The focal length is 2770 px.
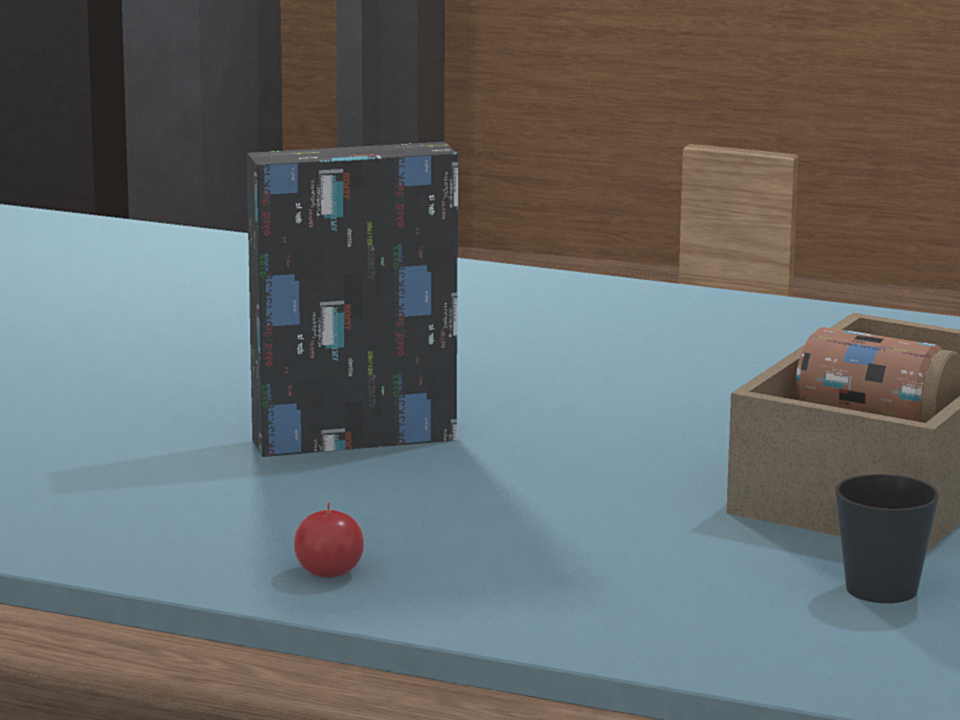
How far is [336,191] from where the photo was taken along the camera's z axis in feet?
8.854

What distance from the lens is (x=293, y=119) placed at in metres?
5.884

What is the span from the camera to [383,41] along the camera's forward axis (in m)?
5.254

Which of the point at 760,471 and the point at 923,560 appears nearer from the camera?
the point at 923,560

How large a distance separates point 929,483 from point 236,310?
3.338ft

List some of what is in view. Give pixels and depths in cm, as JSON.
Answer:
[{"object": "jar", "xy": [877, 374], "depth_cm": 261.2}, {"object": "box", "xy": [353, 297], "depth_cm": 273.6}]

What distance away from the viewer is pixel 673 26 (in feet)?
18.324

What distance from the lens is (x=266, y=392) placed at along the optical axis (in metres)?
2.742

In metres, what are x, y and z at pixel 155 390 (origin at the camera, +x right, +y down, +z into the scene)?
(-0.346, 0.033, 2.957)

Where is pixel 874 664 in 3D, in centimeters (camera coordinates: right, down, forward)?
(32.7, 25.2, 229.6)

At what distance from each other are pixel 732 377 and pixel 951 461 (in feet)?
1.620

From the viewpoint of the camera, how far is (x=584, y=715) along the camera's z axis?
3674mm

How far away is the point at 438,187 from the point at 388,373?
19.5 cm

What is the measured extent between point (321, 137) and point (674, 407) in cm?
305.5

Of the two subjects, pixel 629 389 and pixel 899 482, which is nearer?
pixel 899 482

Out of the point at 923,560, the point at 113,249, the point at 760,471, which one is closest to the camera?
the point at 923,560

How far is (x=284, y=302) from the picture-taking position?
271.9 centimetres

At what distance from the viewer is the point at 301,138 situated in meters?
5.892
